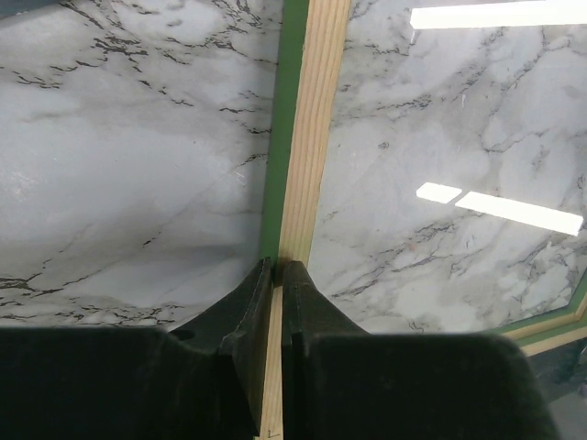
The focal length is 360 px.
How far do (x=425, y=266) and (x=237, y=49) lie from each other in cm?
16.4

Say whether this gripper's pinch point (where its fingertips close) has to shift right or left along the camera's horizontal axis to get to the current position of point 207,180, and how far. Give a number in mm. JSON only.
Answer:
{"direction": "left", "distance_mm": 29}

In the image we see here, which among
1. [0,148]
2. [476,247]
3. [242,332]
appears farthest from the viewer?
[476,247]

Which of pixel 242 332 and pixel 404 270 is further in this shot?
pixel 404 270

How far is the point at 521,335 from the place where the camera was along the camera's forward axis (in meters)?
0.297

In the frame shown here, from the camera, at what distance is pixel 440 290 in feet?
0.785

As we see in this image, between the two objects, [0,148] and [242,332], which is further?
[0,148]

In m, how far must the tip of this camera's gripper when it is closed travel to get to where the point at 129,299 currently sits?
0.065

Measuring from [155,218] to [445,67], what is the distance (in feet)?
0.487

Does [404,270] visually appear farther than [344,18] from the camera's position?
Yes

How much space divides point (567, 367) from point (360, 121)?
406 millimetres

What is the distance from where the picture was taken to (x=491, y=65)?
0.181 meters

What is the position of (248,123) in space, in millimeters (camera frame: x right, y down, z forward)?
(-19, -40, 141)

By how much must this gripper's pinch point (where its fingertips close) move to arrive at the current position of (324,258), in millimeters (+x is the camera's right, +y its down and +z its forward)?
(21, -1, 36)

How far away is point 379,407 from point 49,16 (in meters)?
0.132

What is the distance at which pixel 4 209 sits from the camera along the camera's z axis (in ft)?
0.388

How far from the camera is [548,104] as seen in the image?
0.210m

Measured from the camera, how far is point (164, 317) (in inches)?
6.31

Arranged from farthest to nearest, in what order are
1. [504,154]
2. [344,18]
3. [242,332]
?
1. [504,154]
2. [344,18]
3. [242,332]

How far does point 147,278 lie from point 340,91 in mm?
113

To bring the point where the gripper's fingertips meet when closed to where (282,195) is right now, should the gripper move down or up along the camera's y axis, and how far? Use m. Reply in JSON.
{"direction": "up", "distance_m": 0.031}

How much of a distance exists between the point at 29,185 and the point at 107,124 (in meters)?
0.033

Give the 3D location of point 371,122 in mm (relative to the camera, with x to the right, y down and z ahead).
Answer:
(35, -47, 165)

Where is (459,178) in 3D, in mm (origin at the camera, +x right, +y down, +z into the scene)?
(93, -26, 204)

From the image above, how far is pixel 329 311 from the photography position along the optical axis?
0.090 metres

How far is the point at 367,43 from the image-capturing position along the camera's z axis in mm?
148

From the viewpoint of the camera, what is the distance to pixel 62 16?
105 millimetres
